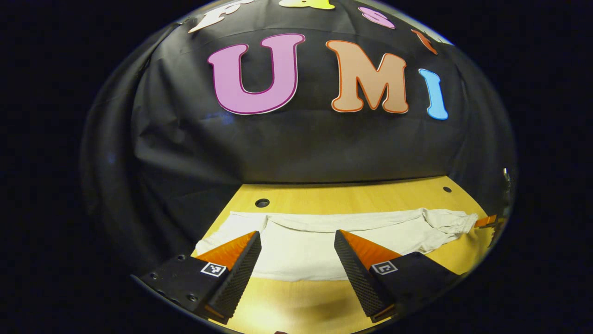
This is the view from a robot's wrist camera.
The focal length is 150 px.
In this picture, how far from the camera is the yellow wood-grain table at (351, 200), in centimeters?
39.2 centimeters
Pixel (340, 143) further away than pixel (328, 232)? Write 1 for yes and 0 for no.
1
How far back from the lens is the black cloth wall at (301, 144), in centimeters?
37.8 centimeters
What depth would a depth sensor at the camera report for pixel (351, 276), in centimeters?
7.9 centimeters
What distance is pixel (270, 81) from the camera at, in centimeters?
27.2 centimeters
